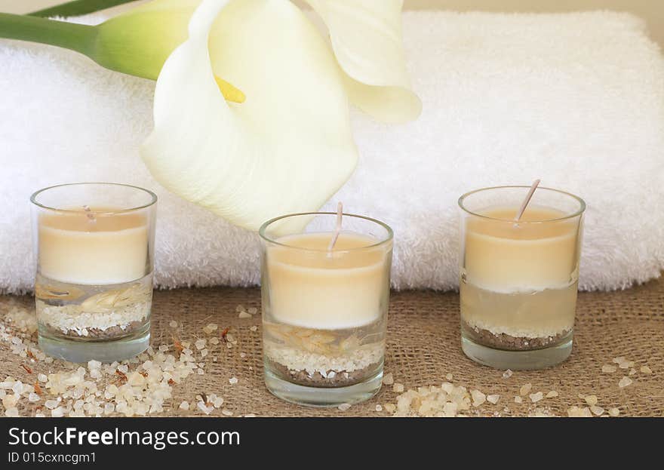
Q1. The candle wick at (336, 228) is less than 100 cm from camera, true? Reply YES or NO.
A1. YES

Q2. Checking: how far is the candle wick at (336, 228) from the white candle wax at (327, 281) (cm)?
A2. Around 2.6 cm.

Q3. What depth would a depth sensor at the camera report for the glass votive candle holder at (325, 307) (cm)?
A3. It's 50.1 cm away.

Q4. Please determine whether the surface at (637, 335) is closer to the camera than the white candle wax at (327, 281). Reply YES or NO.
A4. NO

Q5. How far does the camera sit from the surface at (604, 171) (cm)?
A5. It's 58.7 cm away.

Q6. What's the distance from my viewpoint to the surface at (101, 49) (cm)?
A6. The surface at (101, 49) sits about 55.0 cm away.

